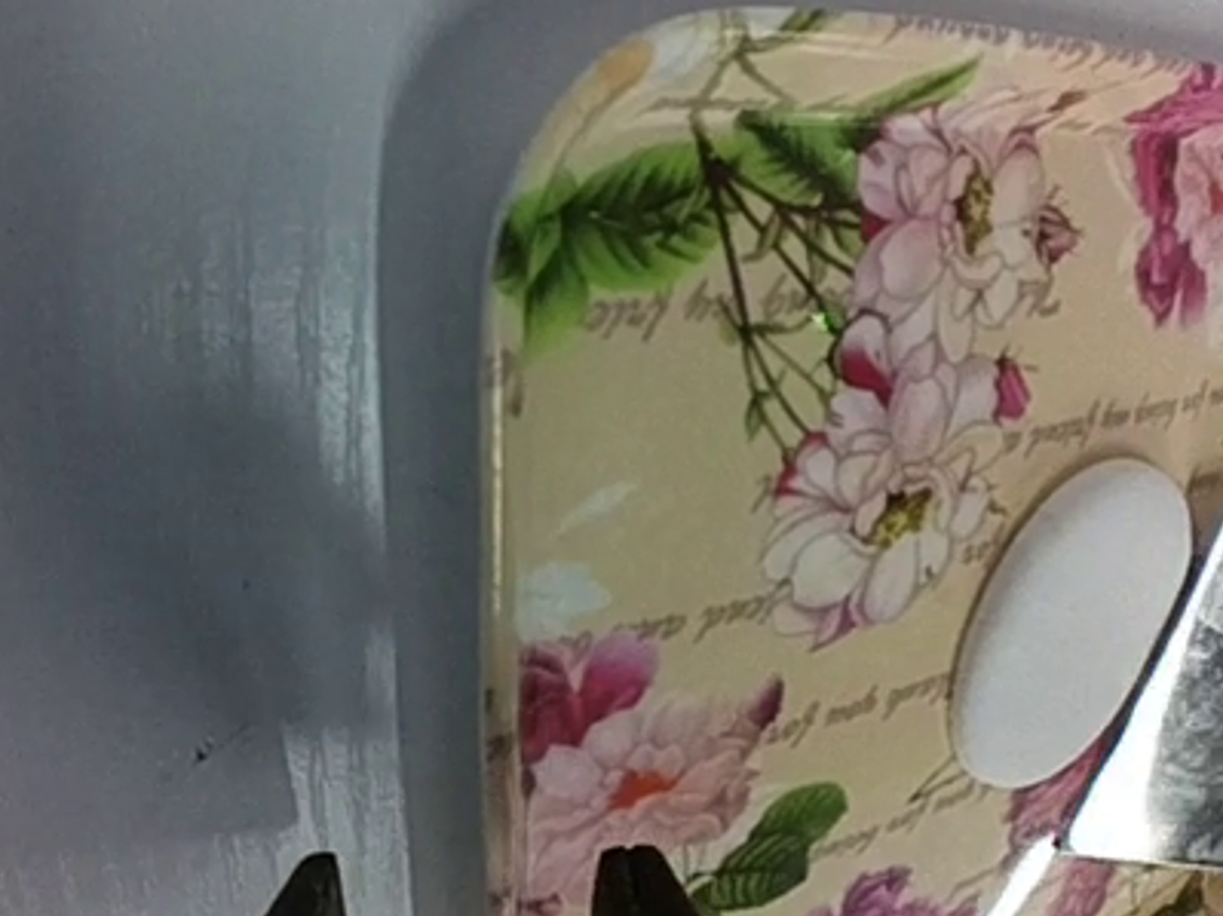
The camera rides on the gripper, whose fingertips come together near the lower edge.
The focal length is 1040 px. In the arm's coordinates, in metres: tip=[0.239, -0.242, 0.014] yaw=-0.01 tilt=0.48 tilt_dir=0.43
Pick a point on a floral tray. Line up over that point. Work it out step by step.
Floral tray: pixel (841, 277)
Spot straight below the gripper: (431, 807)
Offset right in the image ≈ 0.046 m
Offset up in the image ≈ 0.055 m
Image right, in the arm's axes = (cos(yaw), sin(yaw)) = (cos(-0.01), sin(-0.01)) = (1.000, -0.010)
Image up, in the arm's axes = (-sin(yaw), cos(yaw)) = (0.010, 1.000)
Move = offset right × image right + offset up × image up = 0.046 × (1.000, -0.010) + 0.055 × (0.010, 1.000) = (0.047, 0.055) m
New position = tip + move = (0.239, -0.242) + (0.047, 0.055) = (0.286, -0.187) m
Length of the move = √(0.047² + 0.055²) = 0.072 m
Lined up already (within 0.02 m)? 0.072 ≥ 0.02, so no
